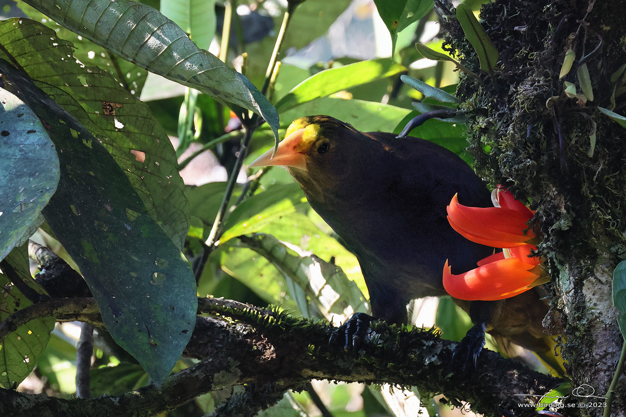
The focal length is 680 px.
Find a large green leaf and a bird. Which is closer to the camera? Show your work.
Large green leaf: at (337, 81), depth ~ 57.0 cm
Bird: at (400, 220), depth ~ 49.1 cm
Depths: 49.1 < 57.0
Closer to the camera: bird
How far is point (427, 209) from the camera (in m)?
0.486
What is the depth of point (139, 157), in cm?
43.3
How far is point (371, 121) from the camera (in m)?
0.617
